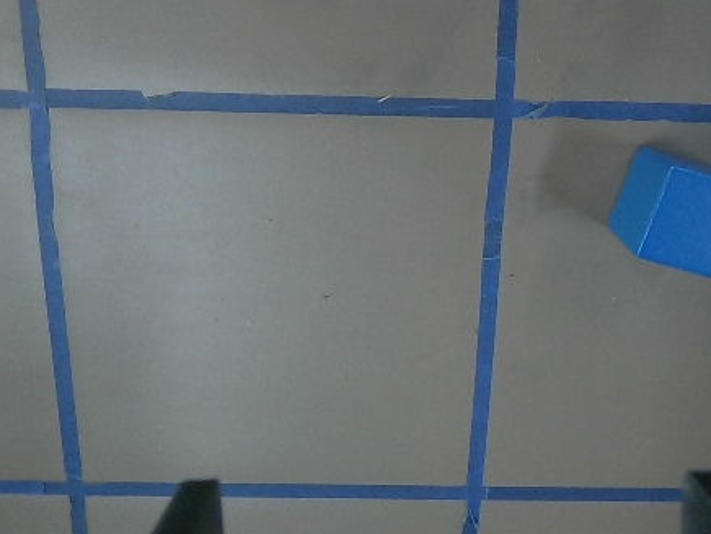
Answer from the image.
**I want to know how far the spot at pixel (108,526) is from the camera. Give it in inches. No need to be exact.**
19

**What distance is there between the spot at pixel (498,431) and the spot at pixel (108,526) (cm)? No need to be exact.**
25

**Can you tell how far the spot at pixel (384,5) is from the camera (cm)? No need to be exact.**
38

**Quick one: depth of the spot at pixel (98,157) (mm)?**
411

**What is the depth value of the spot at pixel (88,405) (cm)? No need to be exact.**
46

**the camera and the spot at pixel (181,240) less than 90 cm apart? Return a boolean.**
true

